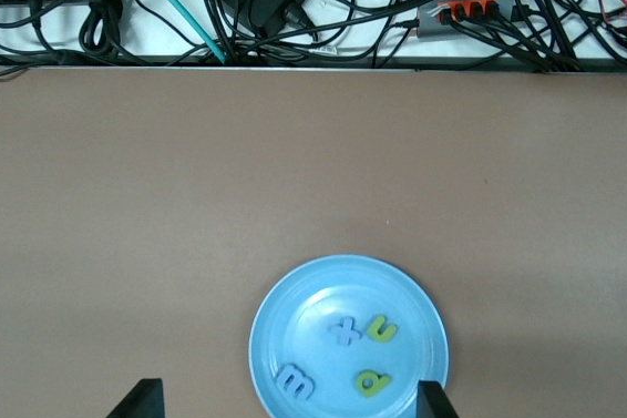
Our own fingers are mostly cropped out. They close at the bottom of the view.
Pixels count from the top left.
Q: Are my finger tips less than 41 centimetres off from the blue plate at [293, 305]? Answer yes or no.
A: Yes
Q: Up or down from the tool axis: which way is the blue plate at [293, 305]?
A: Down
